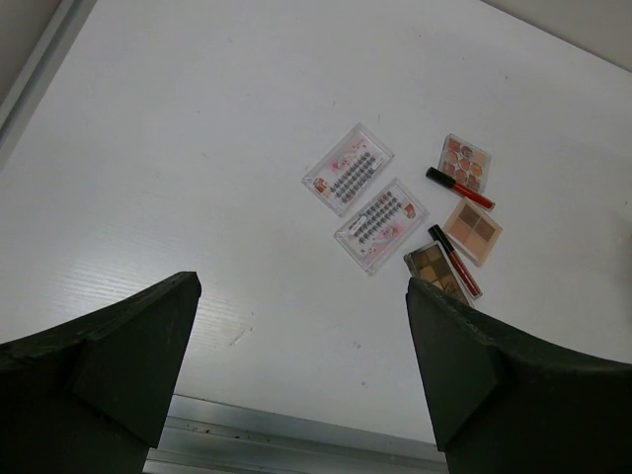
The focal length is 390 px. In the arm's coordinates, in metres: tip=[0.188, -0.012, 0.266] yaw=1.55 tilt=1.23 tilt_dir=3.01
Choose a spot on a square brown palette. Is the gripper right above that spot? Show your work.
Square brown palette: at (475, 232)
Going straight down, the gripper lands at: (232, 337)
Offset right in the picture ≈ 0.301 m
Offset up in the picture ≈ 0.143 m
Picture right, in the arm's axes = (cos(yaw), sin(yaw)) = (cos(1.55), sin(1.55)) = (0.021, 1.000)
Picture up, in the arm's axes = (-sin(yaw), cos(yaw)) = (-1.000, 0.021)
Move = offset right × picture right + offset up × picture up = 0.301 × (0.021, 1.000) + 0.143 × (-1.000, 0.021) = (-0.137, 0.304) m
Goal = tip + move = (0.188, -0.012) + (-0.137, 0.304) = (0.051, 0.292) m
Distance to move = √((-0.137)² + 0.304²) = 0.333 m
Lined up (within 0.02 m)? 0.333 ≥ 0.02, so no
